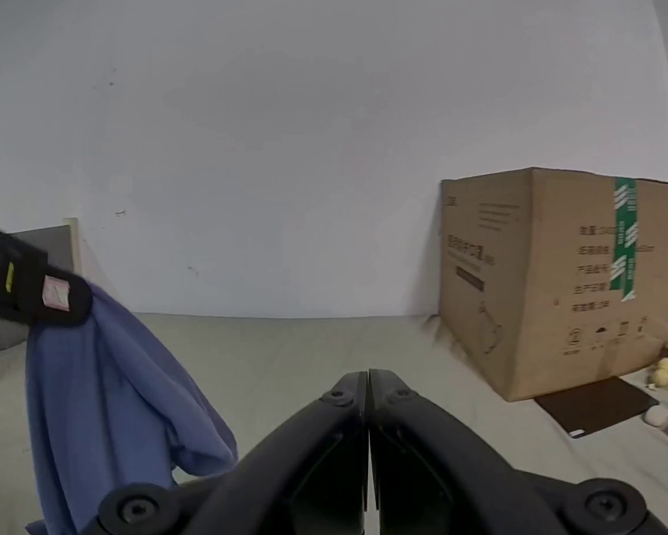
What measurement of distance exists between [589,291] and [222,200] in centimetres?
114.2

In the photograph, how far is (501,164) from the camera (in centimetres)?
108.6

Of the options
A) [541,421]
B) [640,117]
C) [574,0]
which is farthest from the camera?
[640,117]

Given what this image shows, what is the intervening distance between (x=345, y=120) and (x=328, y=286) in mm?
596

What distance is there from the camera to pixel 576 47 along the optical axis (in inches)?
37.35

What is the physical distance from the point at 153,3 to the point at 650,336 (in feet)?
6.89

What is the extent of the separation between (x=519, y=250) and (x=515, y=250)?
1.5cm

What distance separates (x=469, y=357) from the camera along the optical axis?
0.84m

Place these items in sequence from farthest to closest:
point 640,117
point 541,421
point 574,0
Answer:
point 640,117 → point 574,0 → point 541,421

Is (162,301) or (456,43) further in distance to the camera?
(162,301)

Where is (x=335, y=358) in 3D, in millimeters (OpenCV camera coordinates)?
(1, 248, 878)

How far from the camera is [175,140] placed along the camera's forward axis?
1.09 m

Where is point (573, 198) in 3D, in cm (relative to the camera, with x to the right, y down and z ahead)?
(46.5, -12.6, 51.6)

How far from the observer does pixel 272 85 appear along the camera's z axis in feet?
3.44

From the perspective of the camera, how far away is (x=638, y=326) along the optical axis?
566 millimetres

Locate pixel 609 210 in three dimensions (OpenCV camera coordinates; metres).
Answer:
(0.570, -0.104, 0.515)

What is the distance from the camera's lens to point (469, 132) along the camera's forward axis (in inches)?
41.91

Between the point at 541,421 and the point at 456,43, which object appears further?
the point at 456,43

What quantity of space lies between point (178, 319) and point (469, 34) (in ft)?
5.09

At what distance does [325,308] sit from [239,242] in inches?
15.46

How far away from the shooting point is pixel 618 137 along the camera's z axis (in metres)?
1.03

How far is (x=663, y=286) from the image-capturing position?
1.781 ft

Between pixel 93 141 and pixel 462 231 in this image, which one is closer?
pixel 462 231
